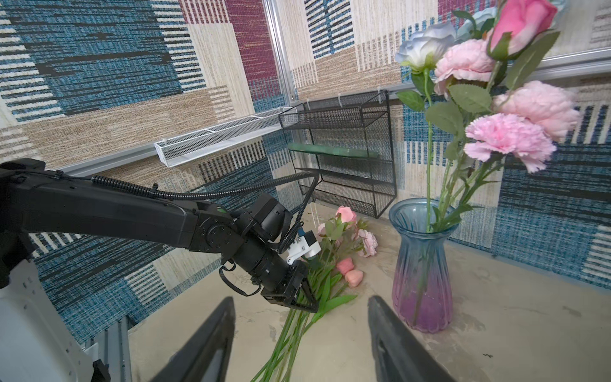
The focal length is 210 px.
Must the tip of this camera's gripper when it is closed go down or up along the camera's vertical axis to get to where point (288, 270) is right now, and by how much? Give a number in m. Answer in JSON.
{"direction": "down", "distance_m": 0.089}

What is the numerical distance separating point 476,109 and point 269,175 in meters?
0.684

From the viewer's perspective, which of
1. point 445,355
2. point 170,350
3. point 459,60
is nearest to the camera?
point 459,60

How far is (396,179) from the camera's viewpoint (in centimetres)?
65.3

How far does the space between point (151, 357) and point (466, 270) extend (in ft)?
2.459

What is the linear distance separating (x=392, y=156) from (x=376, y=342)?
598mm

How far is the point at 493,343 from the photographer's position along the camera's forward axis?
37.0cm

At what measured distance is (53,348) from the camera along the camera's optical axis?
283 millimetres

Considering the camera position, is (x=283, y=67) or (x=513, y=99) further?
(x=283, y=67)

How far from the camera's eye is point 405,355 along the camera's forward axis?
0.211 feet

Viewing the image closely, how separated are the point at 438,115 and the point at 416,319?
0.351 m

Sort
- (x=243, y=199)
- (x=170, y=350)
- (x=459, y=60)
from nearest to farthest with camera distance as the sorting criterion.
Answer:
(x=459, y=60) < (x=170, y=350) < (x=243, y=199)

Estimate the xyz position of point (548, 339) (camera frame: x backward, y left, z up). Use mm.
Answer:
(-358, -411, -235)

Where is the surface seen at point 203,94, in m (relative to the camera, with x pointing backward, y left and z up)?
(-0.655, 0.301, 0.271)

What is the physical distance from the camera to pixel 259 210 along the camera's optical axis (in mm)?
373

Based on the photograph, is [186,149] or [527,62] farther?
[186,149]

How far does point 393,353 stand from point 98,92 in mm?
726

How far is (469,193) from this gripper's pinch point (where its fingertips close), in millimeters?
292

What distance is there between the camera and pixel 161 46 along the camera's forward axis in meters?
0.570

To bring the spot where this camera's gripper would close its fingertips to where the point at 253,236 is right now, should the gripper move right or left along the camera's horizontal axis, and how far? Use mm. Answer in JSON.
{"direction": "left", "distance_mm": 85}

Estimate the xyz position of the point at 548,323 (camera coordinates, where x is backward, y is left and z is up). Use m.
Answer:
(-0.377, -0.434, -0.220)

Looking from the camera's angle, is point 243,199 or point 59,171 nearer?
point 59,171

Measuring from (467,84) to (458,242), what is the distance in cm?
46.2

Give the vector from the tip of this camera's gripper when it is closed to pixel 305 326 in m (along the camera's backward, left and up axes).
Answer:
(-0.372, -0.008, -0.228)

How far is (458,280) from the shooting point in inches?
19.00

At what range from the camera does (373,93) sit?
0.575 m

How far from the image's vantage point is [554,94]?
0.230 m
